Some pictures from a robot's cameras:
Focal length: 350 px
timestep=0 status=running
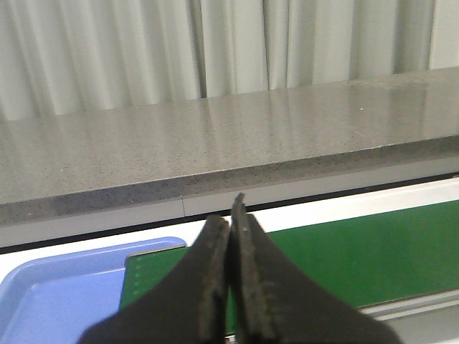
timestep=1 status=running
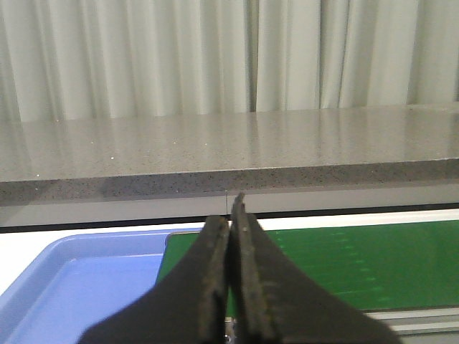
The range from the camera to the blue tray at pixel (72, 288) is 0.46m.
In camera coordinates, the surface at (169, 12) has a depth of 1.11m.
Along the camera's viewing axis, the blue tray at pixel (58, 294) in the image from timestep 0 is 0.50m out.
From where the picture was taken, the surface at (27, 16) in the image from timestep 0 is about 1.04m away.
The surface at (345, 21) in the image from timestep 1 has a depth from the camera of 1.11m.
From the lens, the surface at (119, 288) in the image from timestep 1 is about 0.45m away.
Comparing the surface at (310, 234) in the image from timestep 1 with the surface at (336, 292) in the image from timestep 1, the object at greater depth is the surface at (310, 234) in the image from timestep 1.
